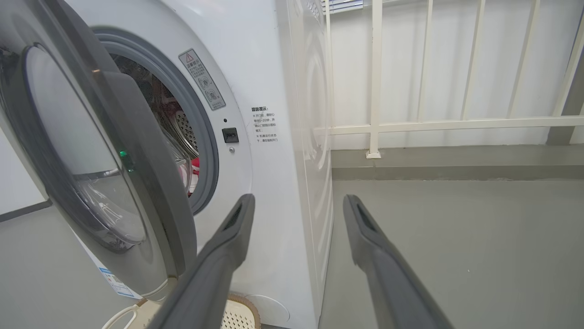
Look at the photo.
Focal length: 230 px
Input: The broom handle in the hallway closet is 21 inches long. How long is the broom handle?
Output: The broom handle is 21 inches long.
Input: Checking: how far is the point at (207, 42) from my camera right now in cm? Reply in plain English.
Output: Close to 27.0 centimeters.
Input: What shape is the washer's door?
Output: The washer's door is round.
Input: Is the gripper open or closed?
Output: It is open.
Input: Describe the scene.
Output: A white front-loading washing machine stands on a grey floor with its round door swung open and some laundry inside. A white railing runs along the right side, and part of a light-coloured basket with holes shows at the bottom. Two dark gripper fingers reach in from the lower edge.
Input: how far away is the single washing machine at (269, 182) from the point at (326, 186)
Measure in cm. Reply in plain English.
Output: Around 31.9 centimeters, point to point.
